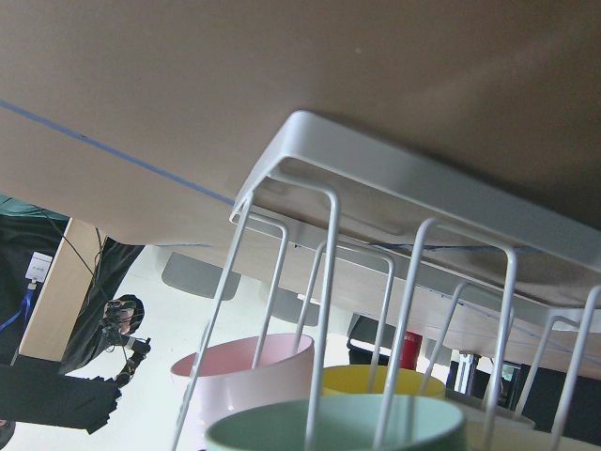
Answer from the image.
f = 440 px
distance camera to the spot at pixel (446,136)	12 centimetres
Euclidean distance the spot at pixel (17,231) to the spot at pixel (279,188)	146 centimetres
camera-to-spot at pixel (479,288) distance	26 centimetres
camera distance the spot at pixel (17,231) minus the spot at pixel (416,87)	126 centimetres
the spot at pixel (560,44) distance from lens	8 centimetres
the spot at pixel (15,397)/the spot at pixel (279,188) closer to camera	the spot at pixel (279,188)
